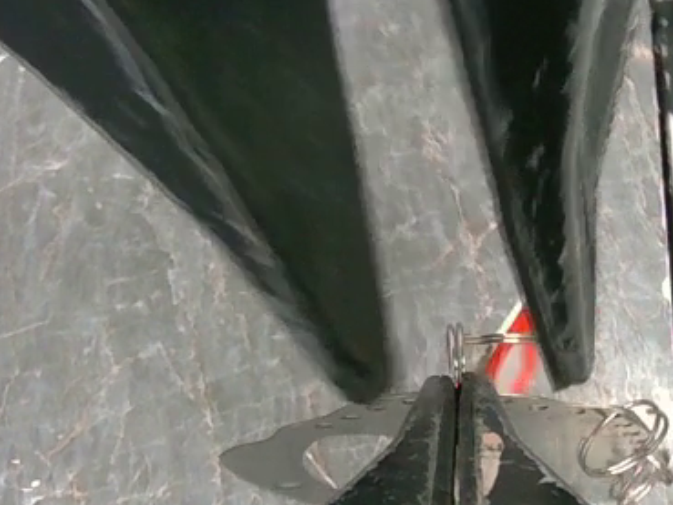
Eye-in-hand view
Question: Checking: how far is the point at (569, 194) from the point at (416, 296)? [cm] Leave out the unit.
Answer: 30.3

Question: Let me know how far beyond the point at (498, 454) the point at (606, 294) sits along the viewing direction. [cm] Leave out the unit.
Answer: 26.3

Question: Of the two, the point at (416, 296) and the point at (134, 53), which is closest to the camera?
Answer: point at (134, 53)

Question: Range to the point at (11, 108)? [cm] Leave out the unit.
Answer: 49.3

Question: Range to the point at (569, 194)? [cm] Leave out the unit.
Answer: 8.6

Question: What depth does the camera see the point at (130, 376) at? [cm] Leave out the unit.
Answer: 40.2

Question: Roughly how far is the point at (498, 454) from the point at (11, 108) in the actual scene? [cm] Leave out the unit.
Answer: 45.5

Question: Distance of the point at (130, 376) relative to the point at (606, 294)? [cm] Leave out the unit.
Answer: 23.4

